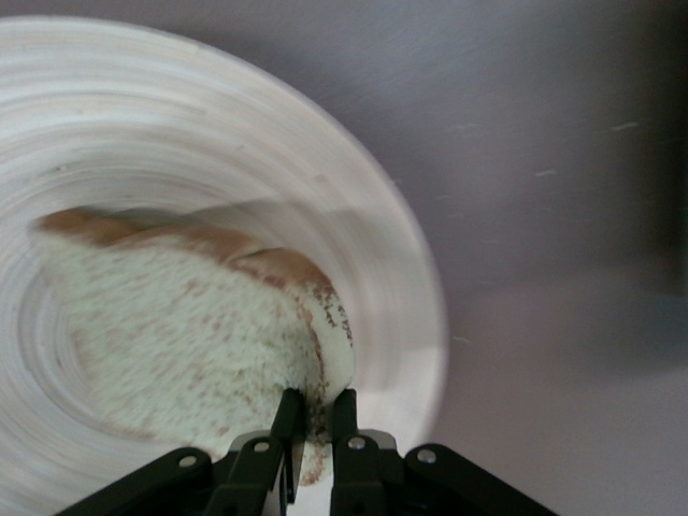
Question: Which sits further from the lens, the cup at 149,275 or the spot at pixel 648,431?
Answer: No cup in view

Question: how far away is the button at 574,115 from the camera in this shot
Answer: Can't see any button

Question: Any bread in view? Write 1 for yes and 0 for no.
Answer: 1

